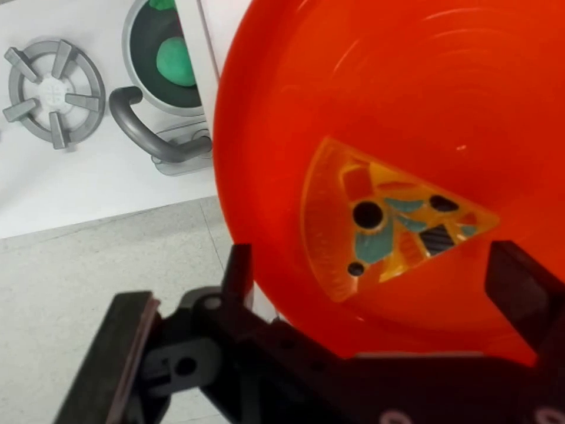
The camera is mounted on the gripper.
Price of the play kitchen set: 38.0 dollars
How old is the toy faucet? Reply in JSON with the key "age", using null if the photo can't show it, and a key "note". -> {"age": null, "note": "The photo can't show how old the faucet is."}
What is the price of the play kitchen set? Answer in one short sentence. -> The play kitchen set costs 38.0 dollars.
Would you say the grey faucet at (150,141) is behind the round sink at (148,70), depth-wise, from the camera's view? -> no
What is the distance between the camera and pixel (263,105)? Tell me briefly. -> Somewhere near 16.6 cm.
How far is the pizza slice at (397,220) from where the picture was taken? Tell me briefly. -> Approximately 16.5 cm.
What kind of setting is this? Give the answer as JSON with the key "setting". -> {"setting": "a toy kitchen"}
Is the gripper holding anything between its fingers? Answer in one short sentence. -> No, the gripper's fingers are open and nothing is held between them.
